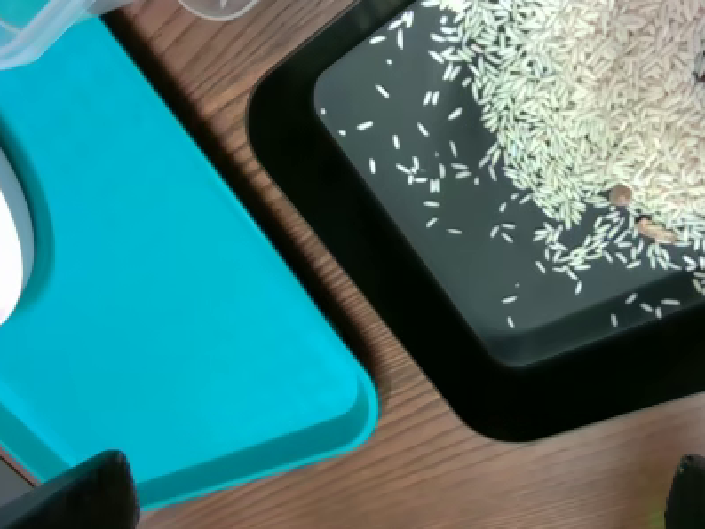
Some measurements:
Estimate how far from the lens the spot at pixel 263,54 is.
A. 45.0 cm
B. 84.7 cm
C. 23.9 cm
C. 23.9 cm
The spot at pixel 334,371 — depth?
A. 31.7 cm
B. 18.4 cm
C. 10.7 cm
A. 31.7 cm
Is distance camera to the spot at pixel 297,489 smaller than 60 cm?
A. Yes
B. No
A. Yes
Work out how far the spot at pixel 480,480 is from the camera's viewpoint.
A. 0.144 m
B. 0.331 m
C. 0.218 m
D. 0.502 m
B. 0.331 m
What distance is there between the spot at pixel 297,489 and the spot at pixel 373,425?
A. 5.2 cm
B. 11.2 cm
B. 11.2 cm
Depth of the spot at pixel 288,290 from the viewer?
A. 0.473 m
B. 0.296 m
B. 0.296 m
